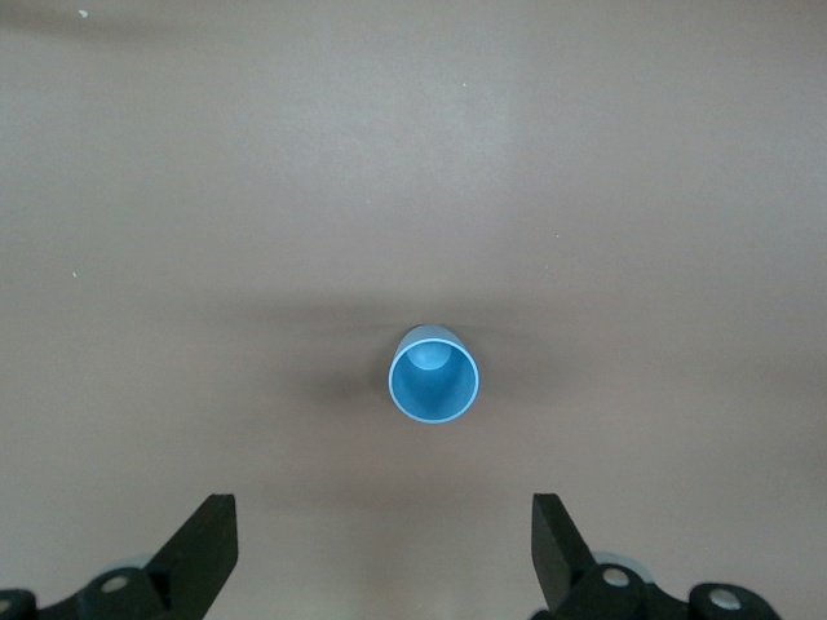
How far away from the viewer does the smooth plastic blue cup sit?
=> 53.6cm
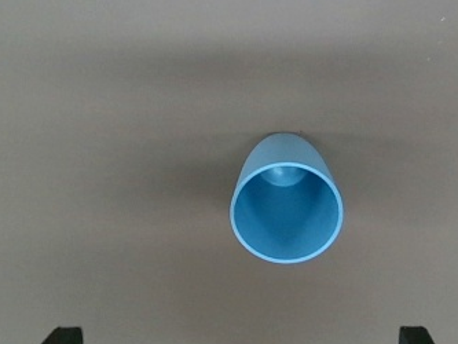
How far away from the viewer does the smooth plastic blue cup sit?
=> 45.9cm
